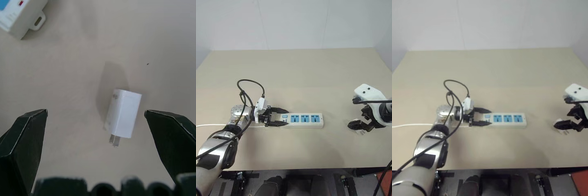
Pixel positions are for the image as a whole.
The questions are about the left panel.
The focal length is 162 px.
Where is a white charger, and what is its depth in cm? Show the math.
Position in the image: (123, 113)
Opposite edges: (113, 145), (128, 90)
Apparent size = √((128 - 113)² + (145 - 90)²) = 57 px
Actual size ≈ 6.3 cm
Distance = focal length × actual size / apparent size = 162 × 6.3 / 57 = 17.9 cm
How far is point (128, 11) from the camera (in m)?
0.188
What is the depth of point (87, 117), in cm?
19.8
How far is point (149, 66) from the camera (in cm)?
19.8
